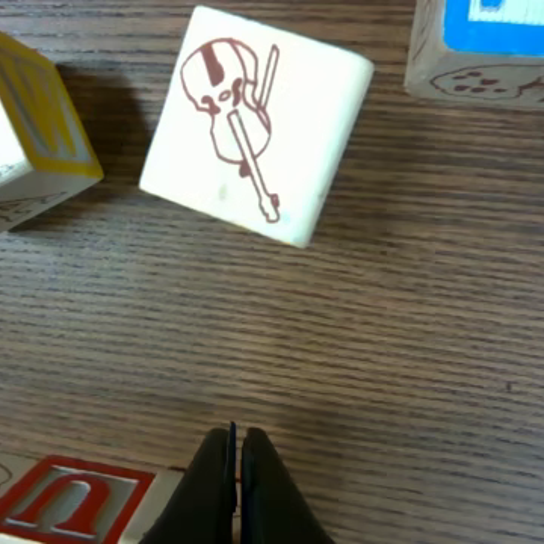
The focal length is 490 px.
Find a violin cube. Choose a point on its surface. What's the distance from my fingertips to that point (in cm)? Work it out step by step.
Where the fingertips would meet: at (235, 450), depth ~ 9.5 cm
Violin cube: at (266, 91), depth ~ 7.4 cm
Forward = object depth - fingertip depth = 7.4 - 9.5 = -2.1 cm
Right of the fingertips ~ 0.5 cm
Down from the fingertips ~ -6.2 cm
Distance = sqrt(forward**2 + right**2 + down**2) = sqrt((-2.1)**2 + 0.5**2 + (-6.2)**2) = 6.6 cm
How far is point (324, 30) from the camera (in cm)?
9.9
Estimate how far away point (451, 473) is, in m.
0.107
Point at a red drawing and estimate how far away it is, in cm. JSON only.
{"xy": [499, 82], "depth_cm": 8.1}
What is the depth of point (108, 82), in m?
0.109
